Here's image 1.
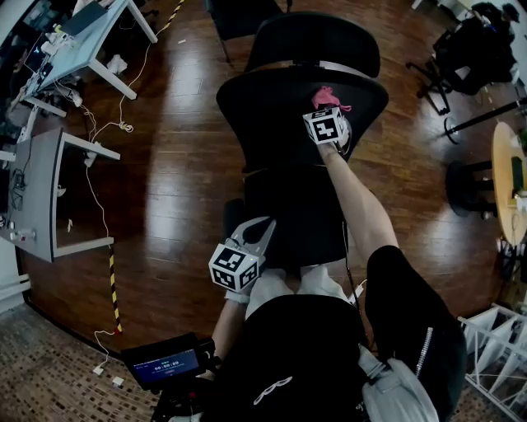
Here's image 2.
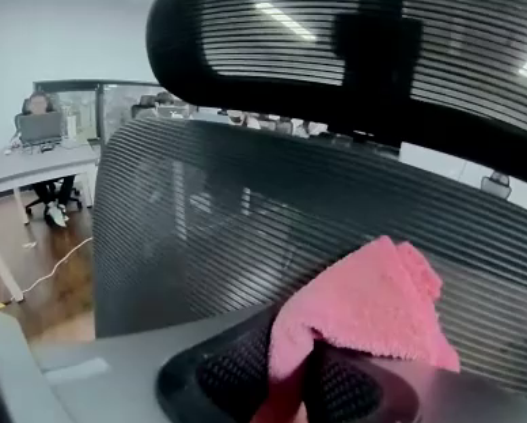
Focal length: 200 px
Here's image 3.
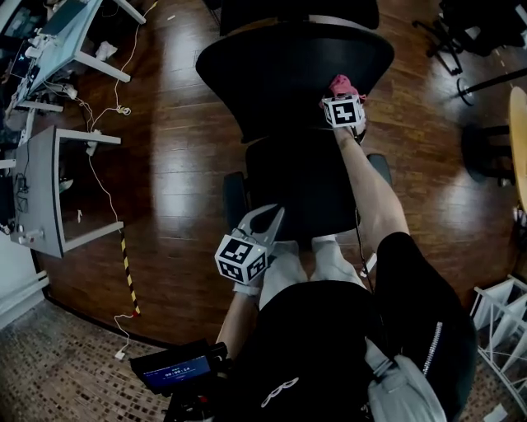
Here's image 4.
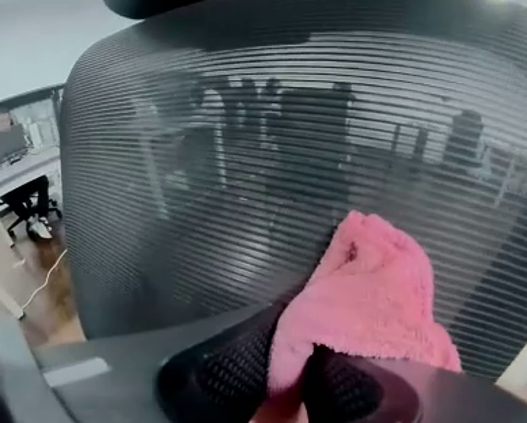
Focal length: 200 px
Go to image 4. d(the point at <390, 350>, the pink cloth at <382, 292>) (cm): 2.5
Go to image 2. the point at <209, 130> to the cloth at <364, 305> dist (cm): 15.6
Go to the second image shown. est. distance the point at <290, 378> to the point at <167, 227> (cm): 13.7
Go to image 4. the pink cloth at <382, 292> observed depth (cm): 7.9
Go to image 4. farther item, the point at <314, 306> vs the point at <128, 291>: point at <128, 291>
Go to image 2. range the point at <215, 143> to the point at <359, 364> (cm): 15.7
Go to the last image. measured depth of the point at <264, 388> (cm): 8.8
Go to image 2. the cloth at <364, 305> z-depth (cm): 8.4
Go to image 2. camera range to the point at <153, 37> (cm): 13.2
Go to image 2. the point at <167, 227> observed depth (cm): 16.2
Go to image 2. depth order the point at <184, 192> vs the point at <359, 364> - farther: point at <184, 192>
